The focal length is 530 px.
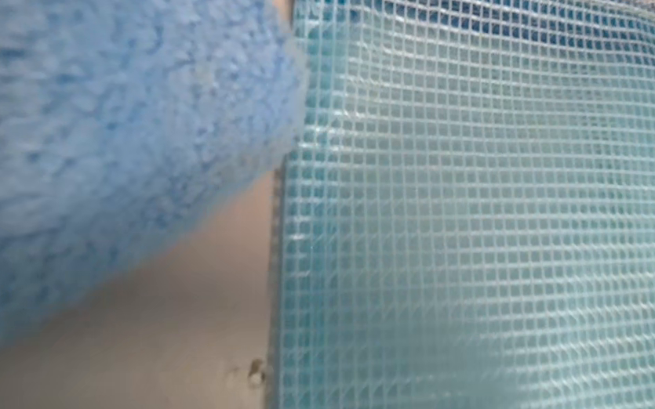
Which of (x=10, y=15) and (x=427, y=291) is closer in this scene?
(x=10, y=15)

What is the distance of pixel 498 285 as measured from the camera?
114mm

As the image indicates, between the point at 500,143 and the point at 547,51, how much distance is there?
31 mm

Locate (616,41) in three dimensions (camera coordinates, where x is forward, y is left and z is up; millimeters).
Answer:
(137, -84, 44)

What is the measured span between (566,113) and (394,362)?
0.239 ft

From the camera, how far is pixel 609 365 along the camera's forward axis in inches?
4.64

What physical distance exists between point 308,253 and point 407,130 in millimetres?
33

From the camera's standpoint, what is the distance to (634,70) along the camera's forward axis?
0.447 feet

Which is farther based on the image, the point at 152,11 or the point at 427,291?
the point at 427,291

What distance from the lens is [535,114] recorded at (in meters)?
0.124

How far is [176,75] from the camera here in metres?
0.078

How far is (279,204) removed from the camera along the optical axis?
0.345 ft

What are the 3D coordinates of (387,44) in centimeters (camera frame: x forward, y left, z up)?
(11.5, -1.4, 3.3)

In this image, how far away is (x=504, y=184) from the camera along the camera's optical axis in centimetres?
11.8

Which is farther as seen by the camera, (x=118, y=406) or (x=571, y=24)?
(x=571, y=24)

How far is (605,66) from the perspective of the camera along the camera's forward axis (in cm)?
13.4

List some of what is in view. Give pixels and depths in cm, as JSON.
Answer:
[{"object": "document bag", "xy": [627, 239], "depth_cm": 12.5}]

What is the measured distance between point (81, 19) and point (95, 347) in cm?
4.9
